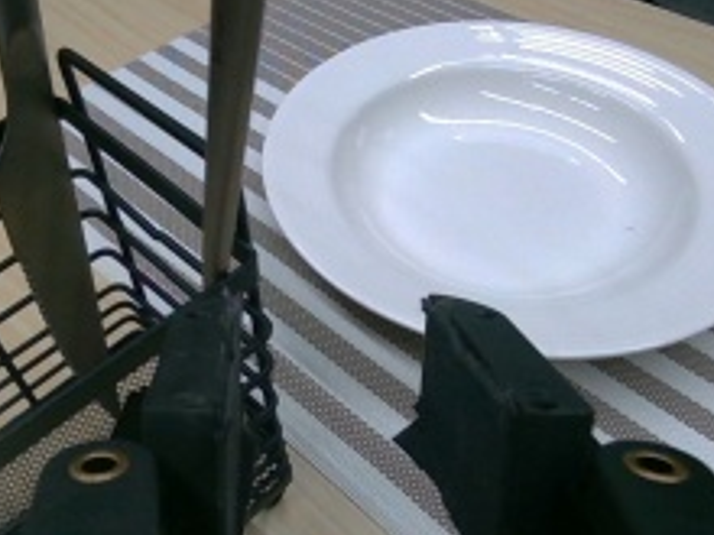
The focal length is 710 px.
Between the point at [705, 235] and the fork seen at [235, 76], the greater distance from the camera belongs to the point at [705, 235].
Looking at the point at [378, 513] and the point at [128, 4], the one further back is the point at [128, 4].
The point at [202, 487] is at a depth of 0.071m.
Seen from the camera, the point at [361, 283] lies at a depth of 0.261m.
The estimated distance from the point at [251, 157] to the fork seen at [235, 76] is 0.269m.
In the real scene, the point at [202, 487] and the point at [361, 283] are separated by 0.191m, point to point.
